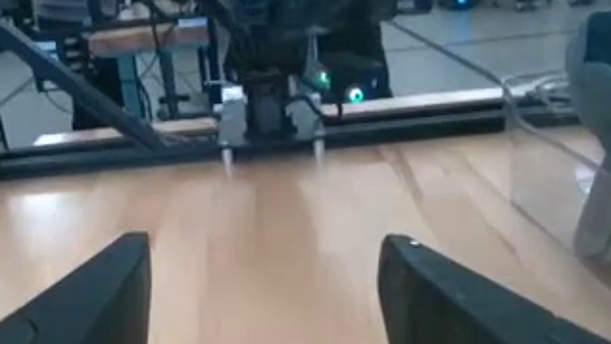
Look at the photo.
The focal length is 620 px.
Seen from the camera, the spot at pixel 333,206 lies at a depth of 59.8cm.
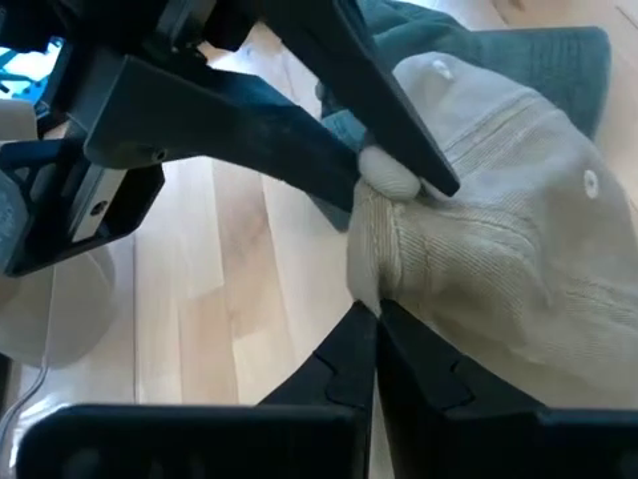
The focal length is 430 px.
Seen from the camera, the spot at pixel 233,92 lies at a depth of 11.3cm.
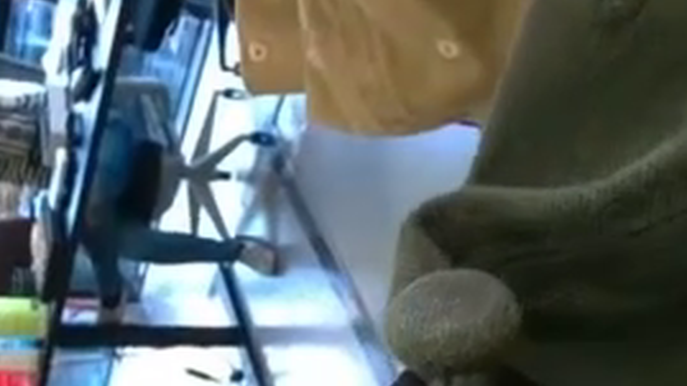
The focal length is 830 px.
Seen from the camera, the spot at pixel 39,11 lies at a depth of 329.9cm.
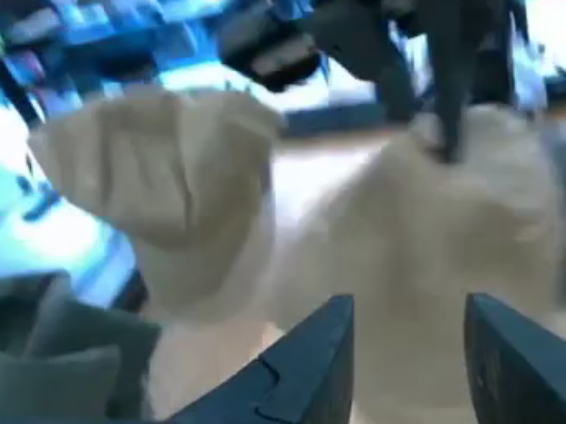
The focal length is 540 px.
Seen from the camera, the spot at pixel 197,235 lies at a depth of 47.5cm.
